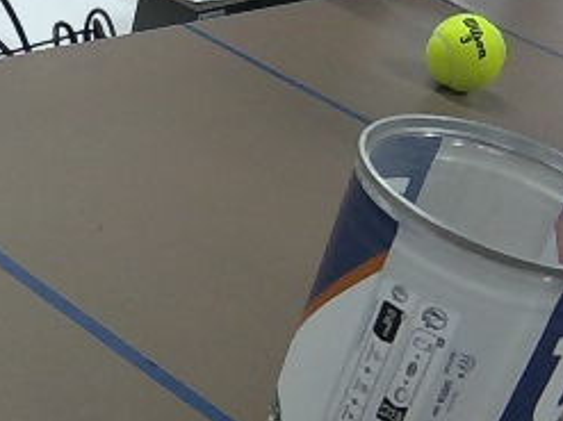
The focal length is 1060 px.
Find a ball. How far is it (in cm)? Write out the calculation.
Position in the image: (466, 44)
Edges: (466, 14), (466, 92)
Size in the image = 92 - 14 = 78 px
Real size ≈ 6.9 cm
Distance = focal length · real size / size in the image = 1060 · 6.9 / 78 = 93.8 cm
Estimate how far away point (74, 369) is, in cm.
50.9
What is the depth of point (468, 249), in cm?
24.1
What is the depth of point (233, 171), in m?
0.727
